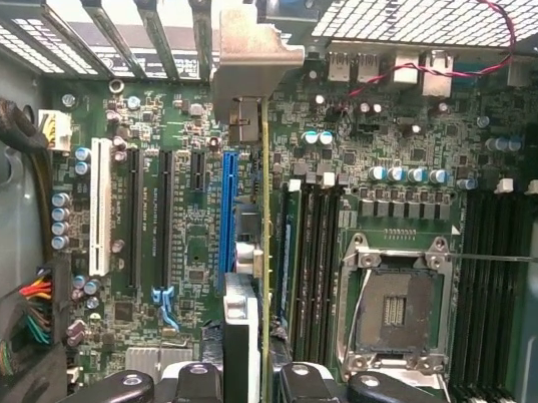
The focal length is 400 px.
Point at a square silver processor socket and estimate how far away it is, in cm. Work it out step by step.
Pixel: (400, 307)
Edge pixels: (396, 353), (398, 270)
Size in pixels = √((398 - 396)² + (353 - 270)²) = 83 px
Physical size ≈ 5.7 cm
Distance = focal length × physical size / size in pixels = 400 × 5.7 / 83 = 27.5 cm
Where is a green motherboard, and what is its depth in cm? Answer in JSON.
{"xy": [173, 272], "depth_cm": 26.2}
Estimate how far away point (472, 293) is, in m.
0.265
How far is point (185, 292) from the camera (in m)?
0.263
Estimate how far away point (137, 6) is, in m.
0.144
